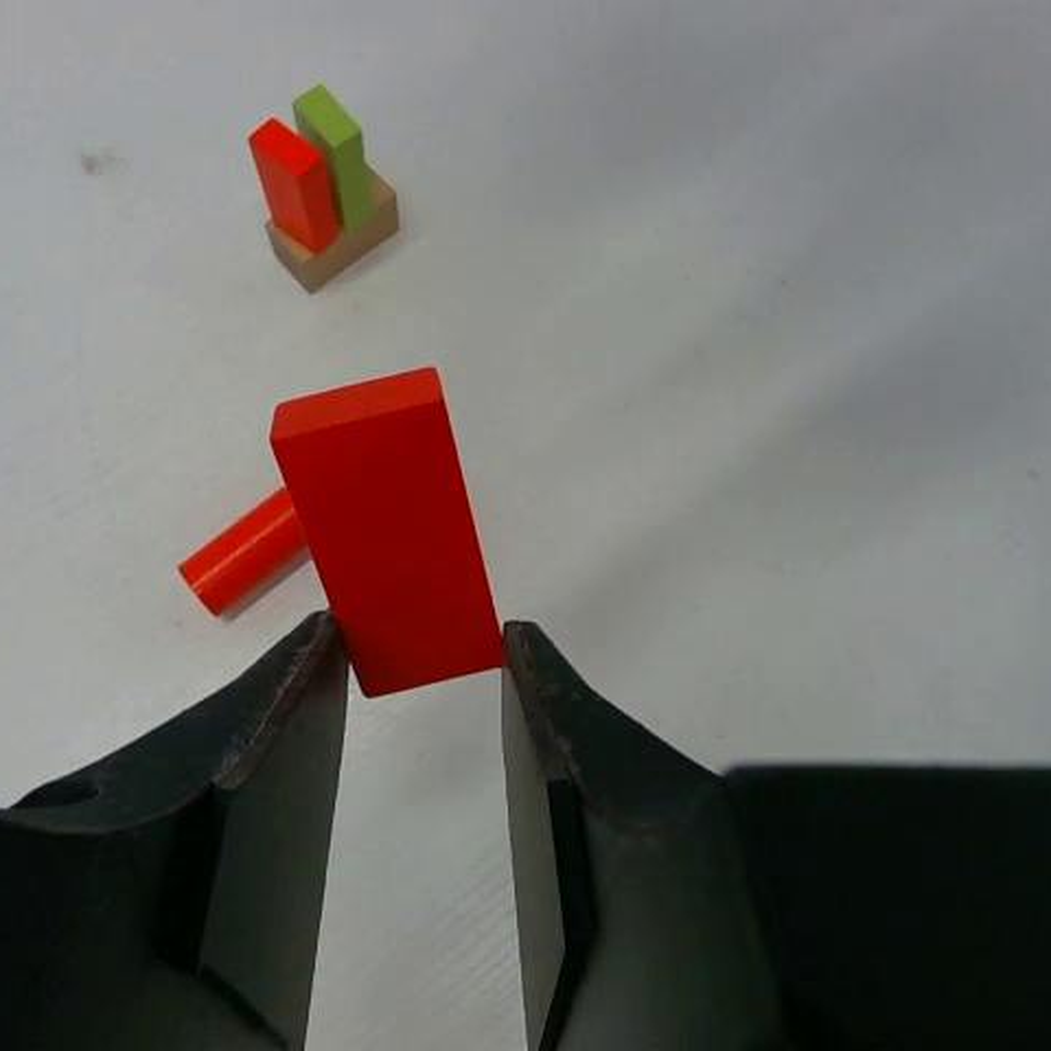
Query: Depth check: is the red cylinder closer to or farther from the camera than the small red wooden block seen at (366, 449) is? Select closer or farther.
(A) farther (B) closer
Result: (A) farther
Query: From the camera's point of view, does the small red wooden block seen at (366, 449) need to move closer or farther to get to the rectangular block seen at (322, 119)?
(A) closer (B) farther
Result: (B) farther
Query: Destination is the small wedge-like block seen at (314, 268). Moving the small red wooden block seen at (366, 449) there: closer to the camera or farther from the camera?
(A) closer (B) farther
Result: (B) farther
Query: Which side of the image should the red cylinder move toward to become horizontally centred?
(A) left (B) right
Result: (B) right
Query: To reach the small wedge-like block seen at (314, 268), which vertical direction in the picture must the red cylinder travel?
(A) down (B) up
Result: (B) up
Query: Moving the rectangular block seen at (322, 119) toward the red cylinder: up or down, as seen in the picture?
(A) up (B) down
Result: (B) down
